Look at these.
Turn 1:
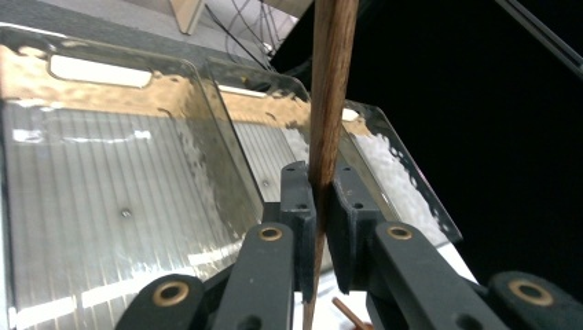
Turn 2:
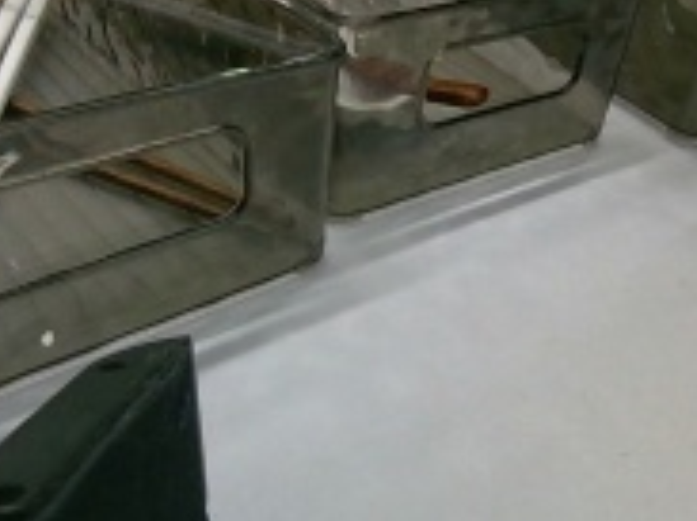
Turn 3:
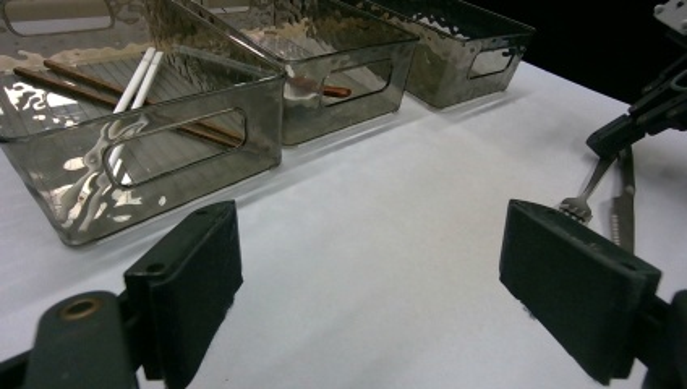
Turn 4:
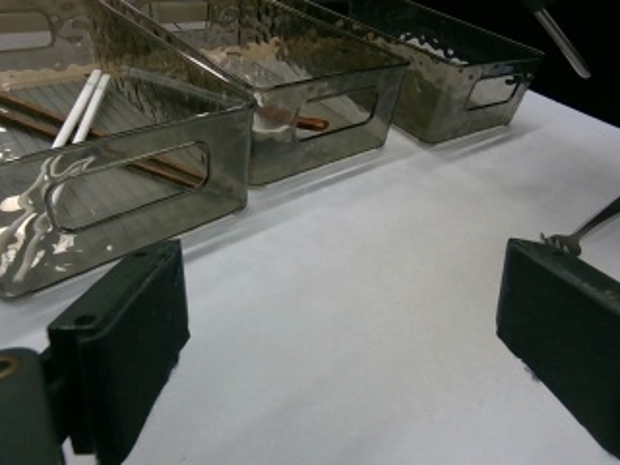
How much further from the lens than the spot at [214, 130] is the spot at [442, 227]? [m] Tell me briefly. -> Approximately 0.076 m.
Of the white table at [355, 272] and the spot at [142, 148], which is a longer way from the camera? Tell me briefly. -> Probably the white table at [355, 272].
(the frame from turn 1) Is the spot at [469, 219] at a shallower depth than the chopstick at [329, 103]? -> No
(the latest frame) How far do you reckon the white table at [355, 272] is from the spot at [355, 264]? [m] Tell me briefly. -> About 0.007 m, straight-line.
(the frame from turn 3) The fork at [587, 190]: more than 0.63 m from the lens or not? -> No
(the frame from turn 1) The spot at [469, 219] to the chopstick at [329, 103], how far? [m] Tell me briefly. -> About 1.237 m apart.
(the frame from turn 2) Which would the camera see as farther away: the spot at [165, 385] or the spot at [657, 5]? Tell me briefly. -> Farther: the spot at [657, 5]
